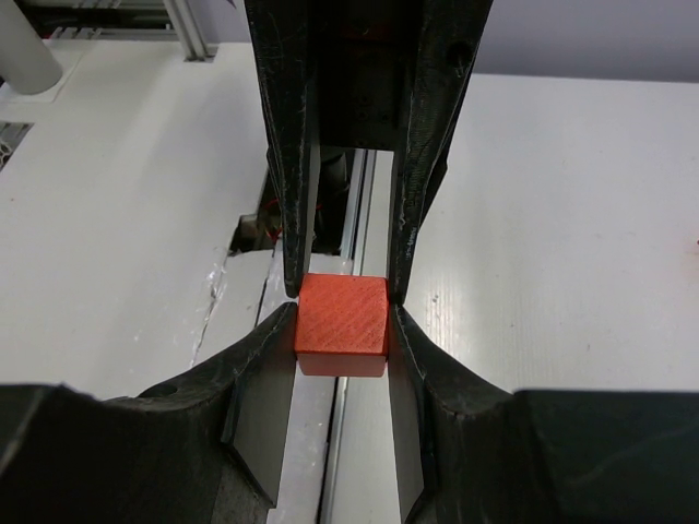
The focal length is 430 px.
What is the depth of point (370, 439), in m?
0.40
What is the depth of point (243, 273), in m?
0.49
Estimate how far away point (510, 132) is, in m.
0.59
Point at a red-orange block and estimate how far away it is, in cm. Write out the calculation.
Position in the image: (343, 308)
Opposite edges: (341, 275), (341, 376)
Apparent span = 376 - 275 = 101 px
Real span ≈ 3.5 cm
Depth = focal length * real span / apparent span = 430 * 3.5 / 101 = 14.9 cm
